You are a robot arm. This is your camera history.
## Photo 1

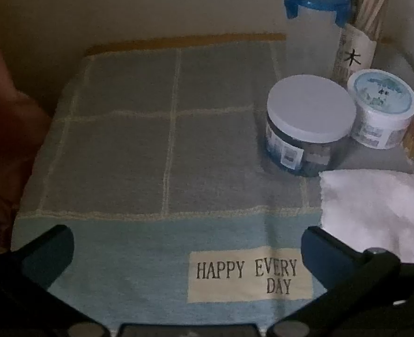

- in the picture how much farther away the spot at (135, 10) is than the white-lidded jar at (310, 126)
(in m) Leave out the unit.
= 0.182
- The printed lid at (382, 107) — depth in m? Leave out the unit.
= 0.369
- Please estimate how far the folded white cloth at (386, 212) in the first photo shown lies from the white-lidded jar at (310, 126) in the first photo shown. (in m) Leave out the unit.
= 0.120
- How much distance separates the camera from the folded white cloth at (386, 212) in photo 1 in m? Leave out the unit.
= 0.317
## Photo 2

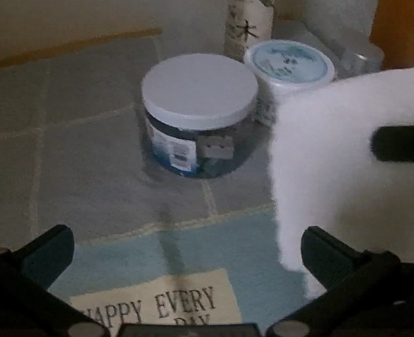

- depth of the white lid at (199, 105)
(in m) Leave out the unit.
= 0.267
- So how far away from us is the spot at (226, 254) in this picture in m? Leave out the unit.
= 0.256
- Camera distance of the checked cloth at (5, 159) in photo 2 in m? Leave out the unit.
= 0.314
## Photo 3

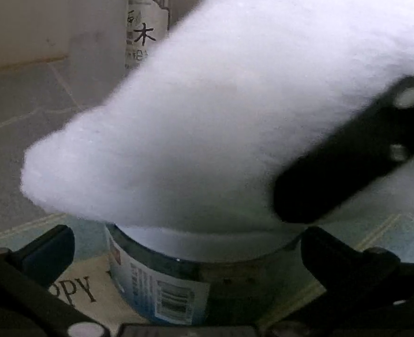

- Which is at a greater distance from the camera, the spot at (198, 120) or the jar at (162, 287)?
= jar at (162, 287)
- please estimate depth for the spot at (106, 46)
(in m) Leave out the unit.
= 0.323
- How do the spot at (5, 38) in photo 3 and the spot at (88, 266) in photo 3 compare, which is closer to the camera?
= spot at (88, 266) in photo 3
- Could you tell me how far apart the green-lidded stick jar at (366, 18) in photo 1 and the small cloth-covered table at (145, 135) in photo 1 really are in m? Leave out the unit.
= 0.319
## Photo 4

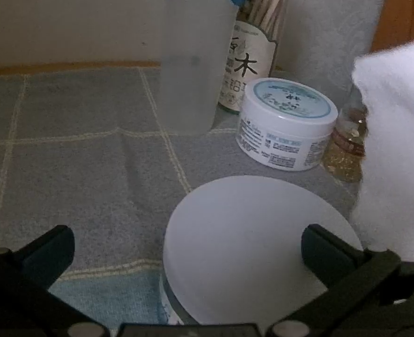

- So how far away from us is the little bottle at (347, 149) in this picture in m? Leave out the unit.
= 0.308
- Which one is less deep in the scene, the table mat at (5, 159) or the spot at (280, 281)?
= spot at (280, 281)
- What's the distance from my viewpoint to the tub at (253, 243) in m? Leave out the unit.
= 0.159
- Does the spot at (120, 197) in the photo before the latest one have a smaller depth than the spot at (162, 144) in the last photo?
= Yes
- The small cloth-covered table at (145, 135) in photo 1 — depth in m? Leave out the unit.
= 0.430
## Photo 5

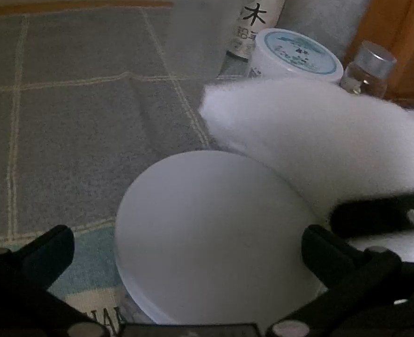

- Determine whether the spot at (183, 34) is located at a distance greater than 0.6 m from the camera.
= No
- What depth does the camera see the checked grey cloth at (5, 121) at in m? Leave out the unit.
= 0.258
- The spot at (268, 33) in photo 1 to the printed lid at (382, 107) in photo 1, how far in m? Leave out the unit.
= 0.268
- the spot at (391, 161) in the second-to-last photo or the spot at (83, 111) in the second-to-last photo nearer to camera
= spot at (391, 161) in the second-to-last photo
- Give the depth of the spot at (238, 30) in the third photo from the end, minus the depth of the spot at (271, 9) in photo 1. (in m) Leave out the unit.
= -0.436
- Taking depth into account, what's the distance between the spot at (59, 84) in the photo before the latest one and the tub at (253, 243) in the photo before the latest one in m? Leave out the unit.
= 0.333
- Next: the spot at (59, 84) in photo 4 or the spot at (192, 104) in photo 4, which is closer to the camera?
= spot at (192, 104) in photo 4
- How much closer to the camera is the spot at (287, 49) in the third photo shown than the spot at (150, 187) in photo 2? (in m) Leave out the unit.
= 0.214
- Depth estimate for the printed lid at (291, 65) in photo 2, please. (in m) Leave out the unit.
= 0.333
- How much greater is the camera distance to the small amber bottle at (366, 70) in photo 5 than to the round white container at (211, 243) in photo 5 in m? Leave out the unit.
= 0.149
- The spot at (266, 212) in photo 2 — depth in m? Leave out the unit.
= 0.283
